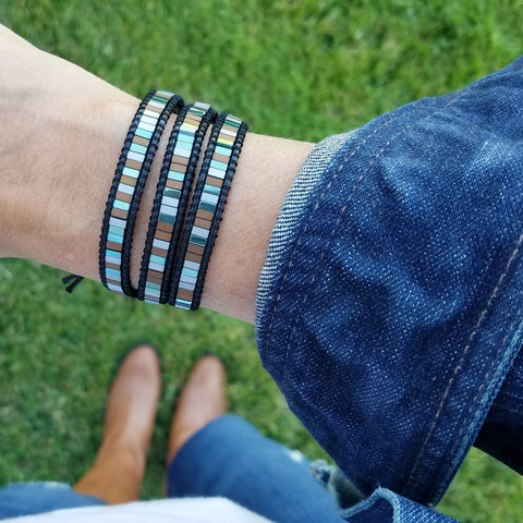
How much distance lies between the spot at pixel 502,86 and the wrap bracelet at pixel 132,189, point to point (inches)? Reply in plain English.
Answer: As the crow flies, the spot at pixel 502,86 to the wrap bracelet at pixel 132,189 is 4 in.
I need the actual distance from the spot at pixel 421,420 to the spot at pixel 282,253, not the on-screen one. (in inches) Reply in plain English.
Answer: The spot at pixel 421,420 and the spot at pixel 282,253 are 2 in apart.
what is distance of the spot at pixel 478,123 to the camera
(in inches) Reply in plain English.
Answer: The photo places the spot at pixel 478,123 at a depth of 9 in.
